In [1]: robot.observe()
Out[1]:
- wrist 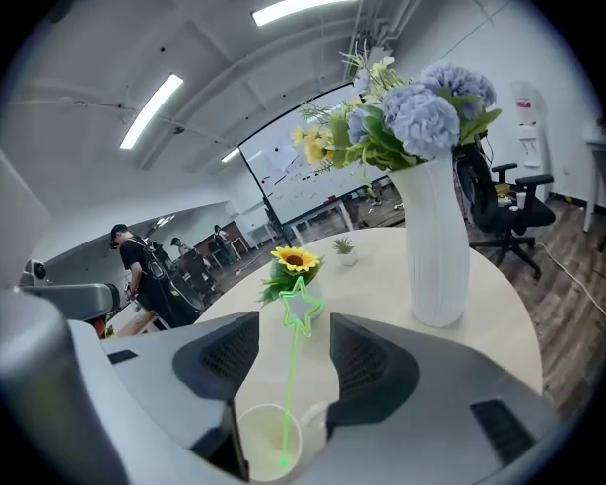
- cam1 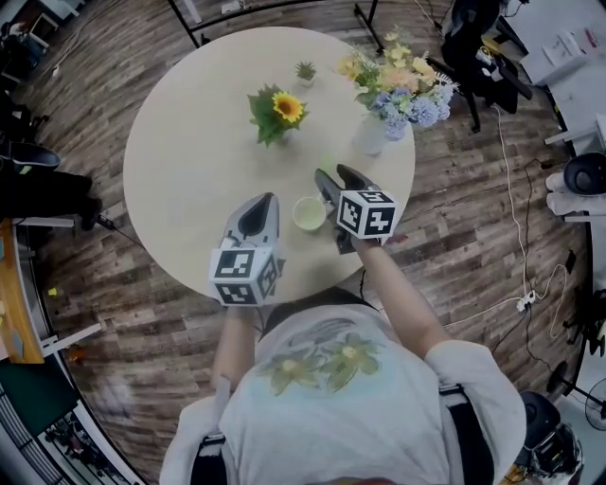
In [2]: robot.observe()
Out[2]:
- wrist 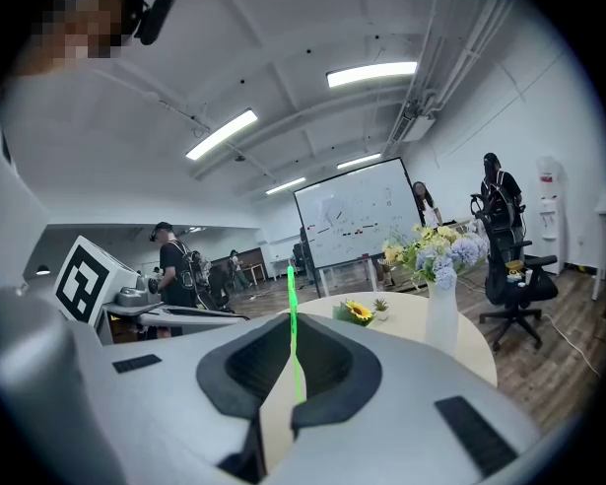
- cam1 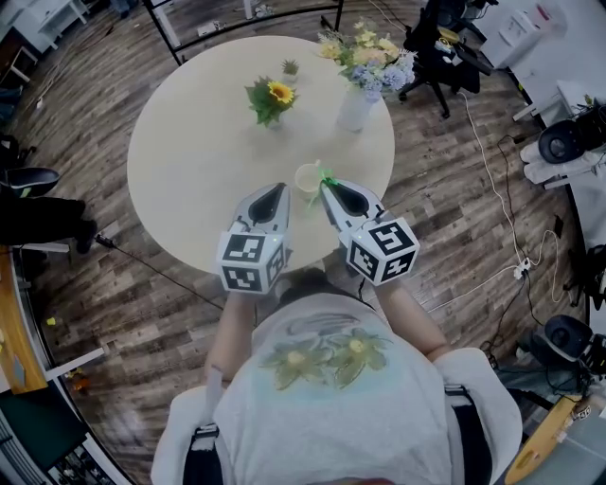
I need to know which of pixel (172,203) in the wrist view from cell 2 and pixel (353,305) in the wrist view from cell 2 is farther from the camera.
Pixel (172,203) in the wrist view from cell 2.
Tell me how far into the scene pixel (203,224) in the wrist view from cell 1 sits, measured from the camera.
4.21 m.
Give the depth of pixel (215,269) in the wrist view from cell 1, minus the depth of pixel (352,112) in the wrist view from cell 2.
1.93 m.
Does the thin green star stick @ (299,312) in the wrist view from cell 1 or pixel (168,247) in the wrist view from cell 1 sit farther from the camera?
Pixel (168,247) in the wrist view from cell 1.
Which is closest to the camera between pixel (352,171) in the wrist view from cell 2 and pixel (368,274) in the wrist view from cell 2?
Pixel (352,171) in the wrist view from cell 2.
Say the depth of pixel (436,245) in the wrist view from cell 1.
0.14 m.
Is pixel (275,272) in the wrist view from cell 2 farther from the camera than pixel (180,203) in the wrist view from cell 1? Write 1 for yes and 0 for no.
1
